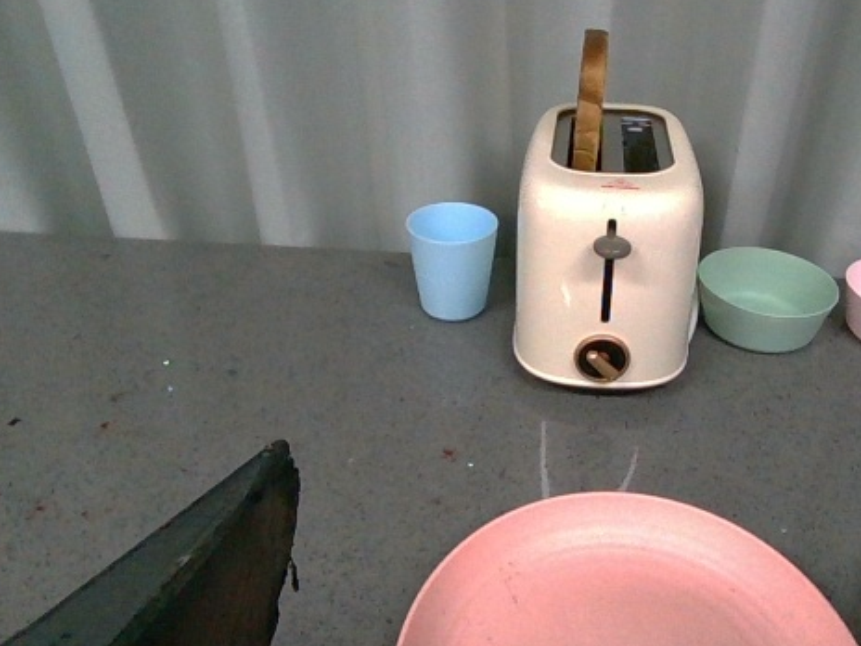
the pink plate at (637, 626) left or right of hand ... right
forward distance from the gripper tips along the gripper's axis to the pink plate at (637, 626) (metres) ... 0.18
